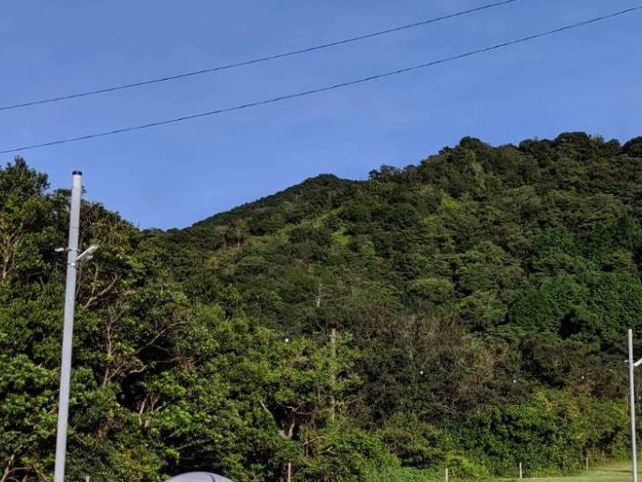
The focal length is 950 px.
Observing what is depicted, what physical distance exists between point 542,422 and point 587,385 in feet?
39.5

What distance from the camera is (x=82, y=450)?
23608 mm

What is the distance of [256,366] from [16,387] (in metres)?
10.5

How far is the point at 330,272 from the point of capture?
7252 centimetres

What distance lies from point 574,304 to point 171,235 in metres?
32.1

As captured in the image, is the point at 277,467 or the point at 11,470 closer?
the point at 11,470

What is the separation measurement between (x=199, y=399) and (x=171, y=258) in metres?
17.9

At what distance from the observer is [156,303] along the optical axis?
88.3ft

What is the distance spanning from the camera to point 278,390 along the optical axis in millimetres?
32424

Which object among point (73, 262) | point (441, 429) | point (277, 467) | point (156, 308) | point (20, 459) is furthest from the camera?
point (441, 429)

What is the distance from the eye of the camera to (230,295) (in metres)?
39.9

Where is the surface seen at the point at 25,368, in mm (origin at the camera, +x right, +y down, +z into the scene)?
(-6255, 2746, 20987)

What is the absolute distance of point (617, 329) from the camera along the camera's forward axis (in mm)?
71691

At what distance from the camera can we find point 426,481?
122ft

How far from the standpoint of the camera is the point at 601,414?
49.4 metres

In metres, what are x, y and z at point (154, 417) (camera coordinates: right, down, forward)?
(-4.58, 4.92, 26.69)

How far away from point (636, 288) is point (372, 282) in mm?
22386

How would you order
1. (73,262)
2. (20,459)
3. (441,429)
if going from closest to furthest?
(73,262)
(20,459)
(441,429)

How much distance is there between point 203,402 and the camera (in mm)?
27888

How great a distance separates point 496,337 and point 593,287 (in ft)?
54.4

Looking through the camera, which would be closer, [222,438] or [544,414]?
[222,438]

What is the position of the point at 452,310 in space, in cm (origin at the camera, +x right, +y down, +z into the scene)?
(915, 488, 6533)

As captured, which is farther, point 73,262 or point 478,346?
point 478,346
